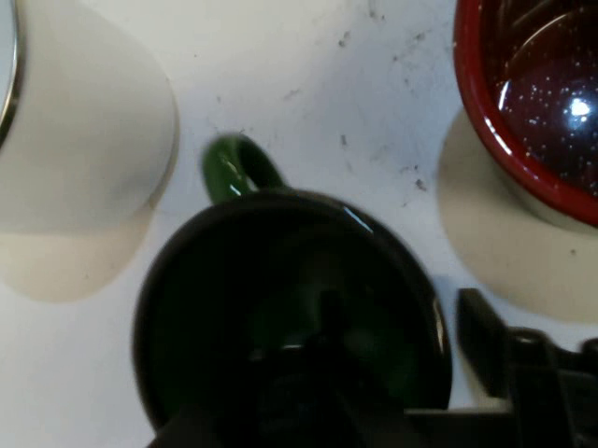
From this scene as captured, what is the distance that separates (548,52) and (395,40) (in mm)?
57

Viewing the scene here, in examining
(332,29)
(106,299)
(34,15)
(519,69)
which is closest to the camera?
(34,15)

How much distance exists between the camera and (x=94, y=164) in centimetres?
21.5

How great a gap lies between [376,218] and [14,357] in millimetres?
193

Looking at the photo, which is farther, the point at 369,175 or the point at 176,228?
the point at 176,228

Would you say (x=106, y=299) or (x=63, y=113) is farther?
(x=106, y=299)

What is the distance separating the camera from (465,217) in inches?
8.50

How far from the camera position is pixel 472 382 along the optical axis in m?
0.215

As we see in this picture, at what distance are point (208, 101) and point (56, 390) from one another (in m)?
0.156

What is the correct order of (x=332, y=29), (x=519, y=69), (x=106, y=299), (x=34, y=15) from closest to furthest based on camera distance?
(x=34, y=15)
(x=519, y=69)
(x=332, y=29)
(x=106, y=299)

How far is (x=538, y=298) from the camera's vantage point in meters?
0.206

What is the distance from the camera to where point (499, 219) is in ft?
0.695

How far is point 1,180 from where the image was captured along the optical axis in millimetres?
186

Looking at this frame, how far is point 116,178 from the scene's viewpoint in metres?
0.231

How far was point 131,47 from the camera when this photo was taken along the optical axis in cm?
24.7

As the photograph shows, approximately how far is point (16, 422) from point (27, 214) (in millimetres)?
126

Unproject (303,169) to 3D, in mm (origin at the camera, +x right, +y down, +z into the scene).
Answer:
(2, -23, 239)

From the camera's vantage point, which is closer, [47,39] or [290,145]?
[47,39]

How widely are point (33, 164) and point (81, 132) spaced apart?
0.80 inches

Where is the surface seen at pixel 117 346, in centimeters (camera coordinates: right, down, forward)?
(-8.4, 5.7, 26.3)

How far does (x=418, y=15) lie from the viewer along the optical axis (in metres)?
0.226

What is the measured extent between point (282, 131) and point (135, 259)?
0.092m

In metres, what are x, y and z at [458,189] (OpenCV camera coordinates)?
(0.061, -0.013, 0.217)
